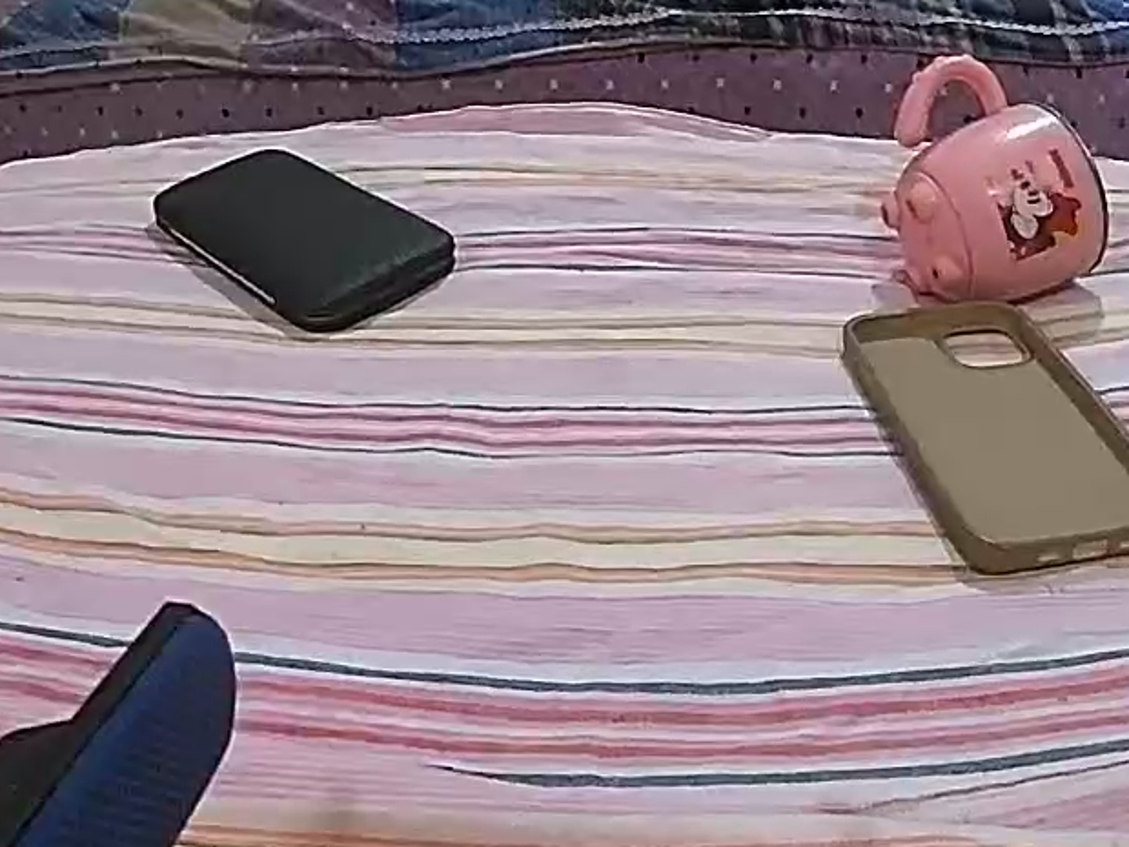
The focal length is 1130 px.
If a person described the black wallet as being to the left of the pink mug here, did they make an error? no
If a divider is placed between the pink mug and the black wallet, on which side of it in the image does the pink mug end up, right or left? right
